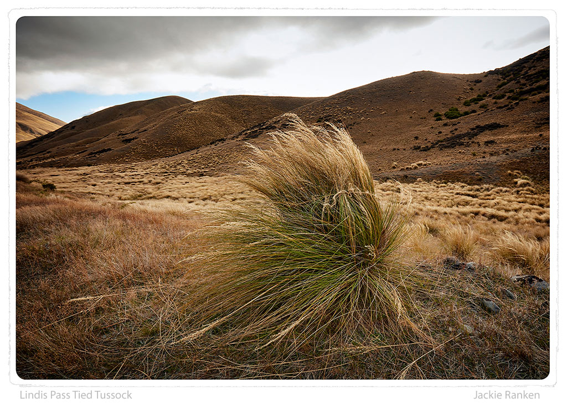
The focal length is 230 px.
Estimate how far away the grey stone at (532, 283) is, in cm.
188.4
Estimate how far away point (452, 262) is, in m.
2.232
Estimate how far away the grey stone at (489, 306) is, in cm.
160.0
